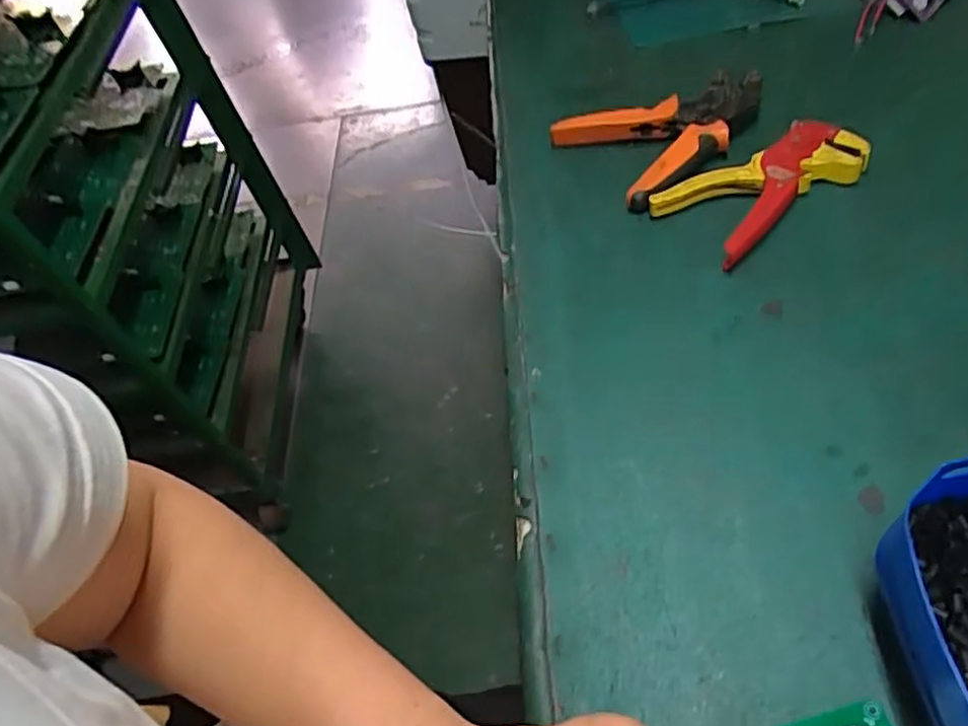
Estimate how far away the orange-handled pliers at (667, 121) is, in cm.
58.2
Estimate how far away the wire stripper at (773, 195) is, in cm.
53.0
